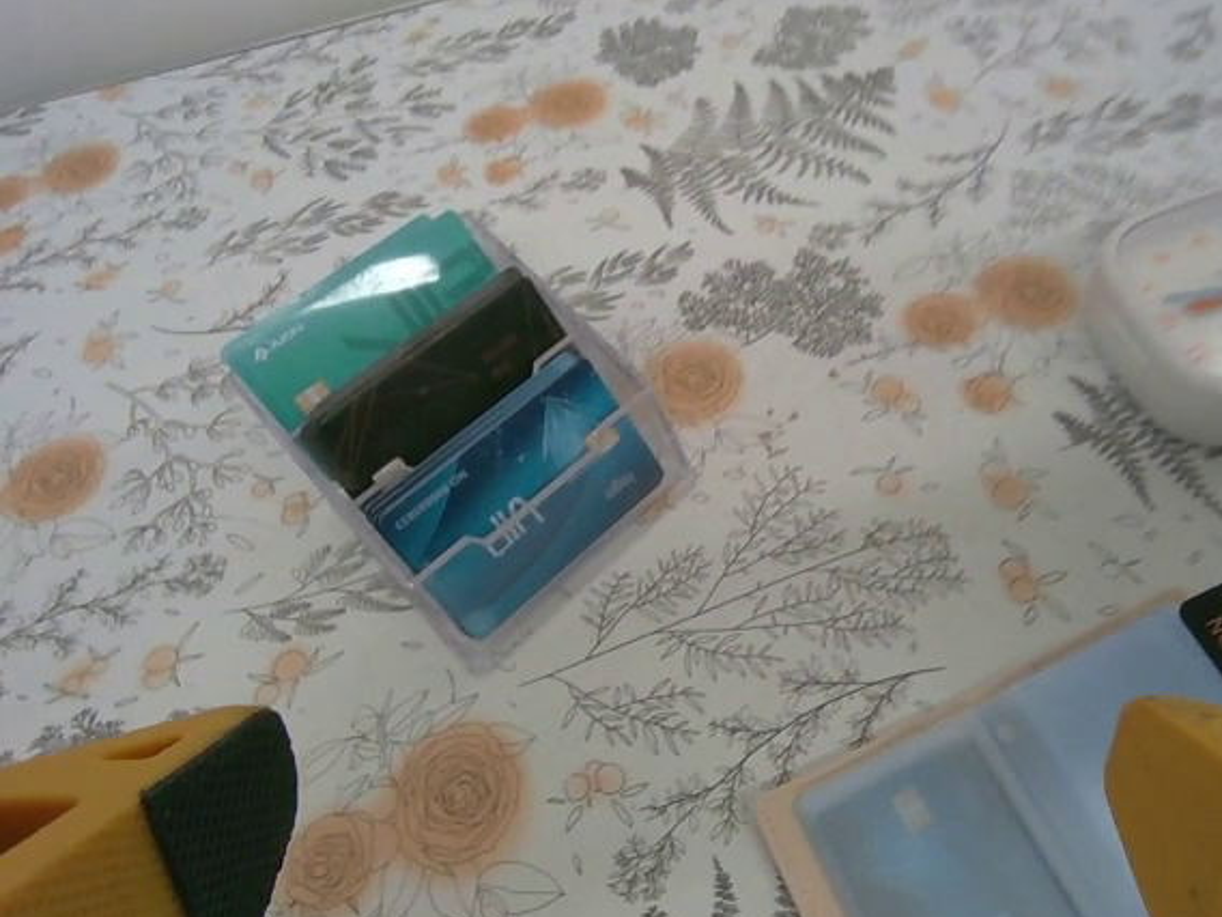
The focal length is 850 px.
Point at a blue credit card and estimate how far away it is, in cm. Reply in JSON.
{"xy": [513, 498], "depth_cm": 28.3}
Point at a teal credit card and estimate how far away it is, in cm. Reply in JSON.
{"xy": [394, 289], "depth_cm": 29.7}
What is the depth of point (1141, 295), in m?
0.310
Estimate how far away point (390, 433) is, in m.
0.279
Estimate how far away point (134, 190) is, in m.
0.436
